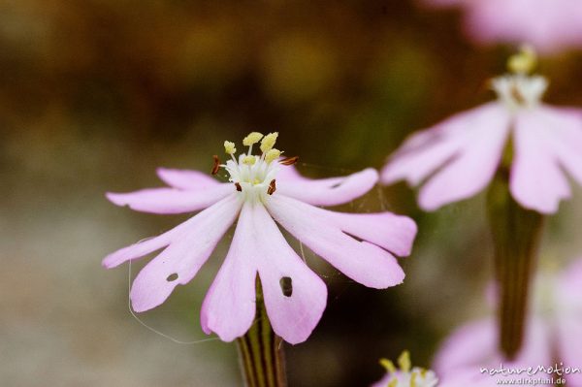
**Estimate, in the real 3D scene, the distance from the pale pink petal at pixel 233,286 to the white flower center at pixel 254,167. In centimetres, please.**
1.1 centimeters

**Please report the distance between the lens and the pale pink petal at pixel 233,286. In centimetres, please.**
7.1 centimeters

**Tell me how long the pink flower at pixel 263,240 is, end to end. In centimetres, please.**
1.9 centimeters

